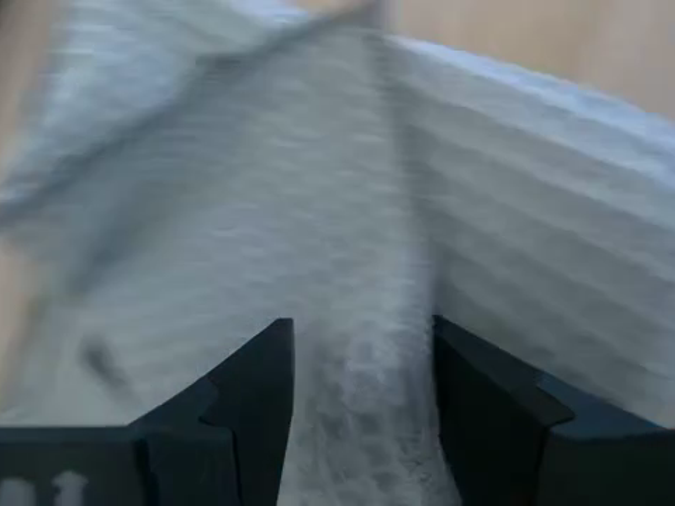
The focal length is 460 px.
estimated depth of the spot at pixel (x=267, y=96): 0.127m
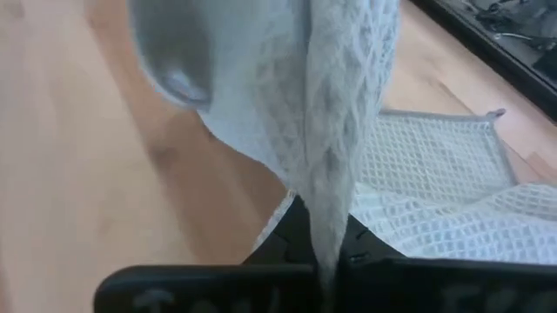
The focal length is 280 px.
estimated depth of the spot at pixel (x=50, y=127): 0.196m
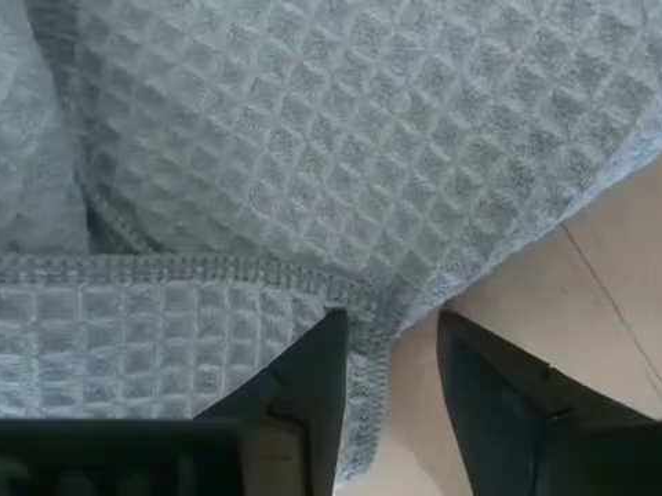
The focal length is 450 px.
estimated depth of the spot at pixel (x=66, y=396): 0.109m
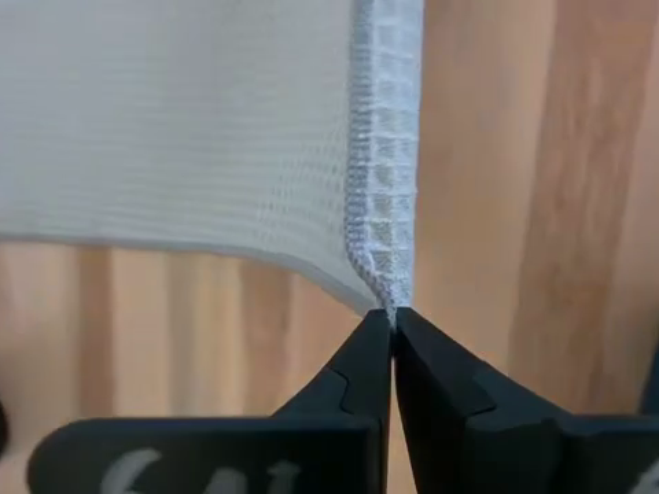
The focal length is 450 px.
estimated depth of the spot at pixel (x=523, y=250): 0.238m
